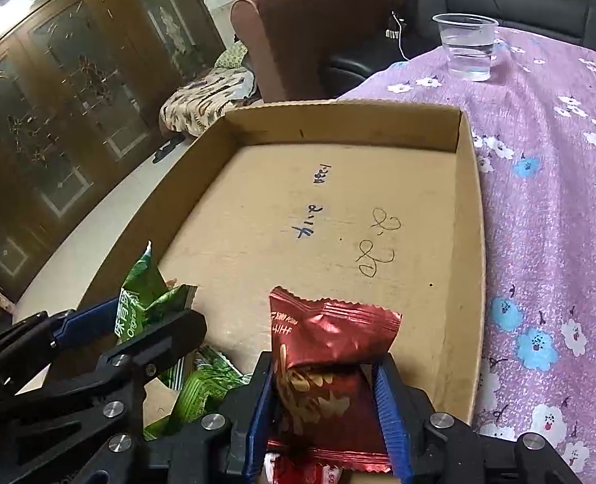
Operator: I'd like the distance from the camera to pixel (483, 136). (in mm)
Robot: about 212 millimeters
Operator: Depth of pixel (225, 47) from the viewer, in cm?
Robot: about 273.1 centimeters
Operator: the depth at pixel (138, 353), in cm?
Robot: about 10.3 centimeters
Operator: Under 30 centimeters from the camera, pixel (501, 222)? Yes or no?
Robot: yes
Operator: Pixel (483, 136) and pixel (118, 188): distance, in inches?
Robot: about 106.7 inches
